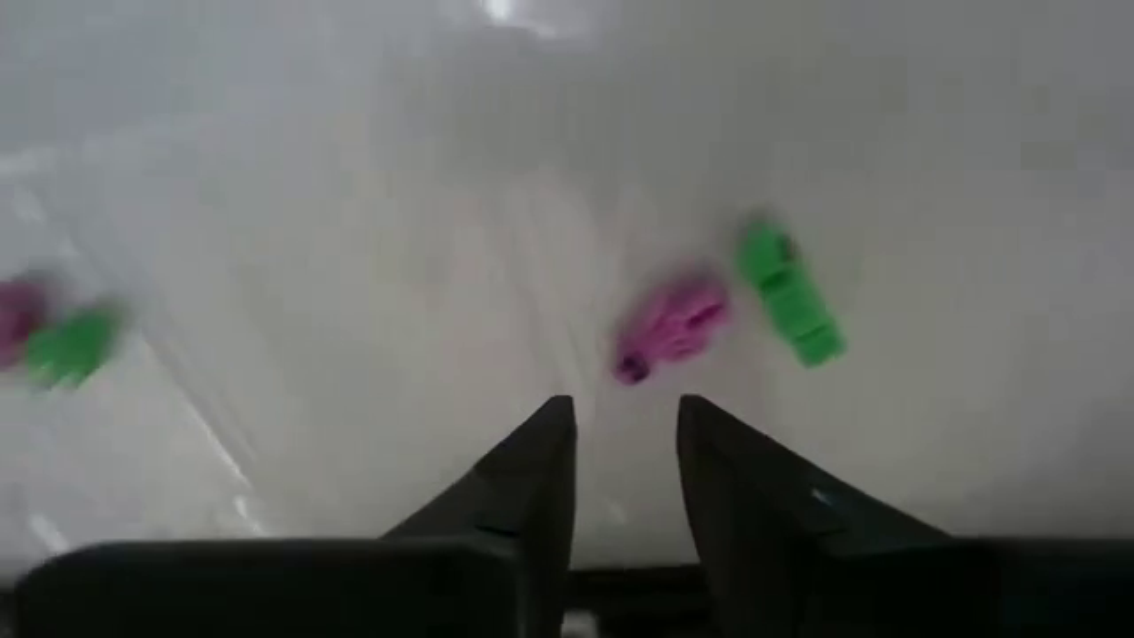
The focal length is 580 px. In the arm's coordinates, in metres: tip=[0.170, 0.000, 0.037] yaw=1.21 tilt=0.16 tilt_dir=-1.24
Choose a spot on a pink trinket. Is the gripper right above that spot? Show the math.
Pink trinket: at (670, 326)
Spot straight below the gripper: (630, 355)
Offset right in the picture ~ 0.009 m
Offset up in the picture ~ 0.008 m
Picture right, in the arm's axes = (cos(yaw), sin(yaw)) = (cos(1.21), sin(1.21)) = (0.353, 0.936)
Picture up, in the arm's axes = (-sin(yaw), cos(yaw)) = (-0.936, 0.353)
Move = offset right * picture right + offset up * picture up = 0.009 * (0.353, 0.936) + 0.008 * (-0.936, 0.353) = (-0.004, 0.011) m
New position = tip + move = (0.170, 0.000) + (-0.004, 0.011) = (0.166, 0.011) m
Distance to move = sqrt((-0.004)**2 + 0.011**2) = 0.012 m
Lined up (within 0.02 m)? 0.012 < 0.02, so yes
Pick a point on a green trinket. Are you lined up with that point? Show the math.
Green trinket: at (791, 291)
Spot straight below the gripper: (630, 355)
Offset right in the picture ~ 0.034 m
Offset up in the picture ~ 0.018 m
Picture right, in the arm's axes = (cos(yaw), sin(yaw)) = (cos(1.21), sin(1.21)) = (0.353, 0.936)
Picture up, in the arm's axes = (-sin(yaw), cos(yaw)) = (-0.936, 0.353)
Move = offset right * picture right + offset up * picture up = 0.034 * (0.353, 0.936) + 0.018 * (-0.936, 0.353) = (-0.005, 0.038) m
New position = tip + move = (0.170, 0.000) + (-0.005, 0.038) = (0.165, 0.038) m
Distance to move = sqrt((-0.005)**2 + 0.038**2) = 0.038 m
Lined up (within 0.02 m)? 0.038 >= 0.02, so no
